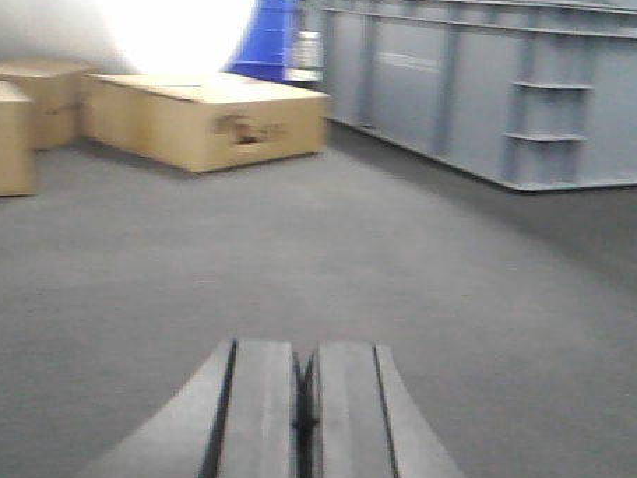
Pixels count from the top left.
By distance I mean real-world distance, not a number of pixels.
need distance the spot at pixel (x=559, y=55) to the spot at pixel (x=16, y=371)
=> ~26.9 inches
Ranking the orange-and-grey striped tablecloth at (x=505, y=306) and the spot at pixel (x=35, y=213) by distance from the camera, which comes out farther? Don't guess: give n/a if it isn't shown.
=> n/a
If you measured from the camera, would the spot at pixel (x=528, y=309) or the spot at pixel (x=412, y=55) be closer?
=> the spot at pixel (x=528, y=309)
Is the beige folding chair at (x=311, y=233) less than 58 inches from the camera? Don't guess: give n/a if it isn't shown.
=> n/a
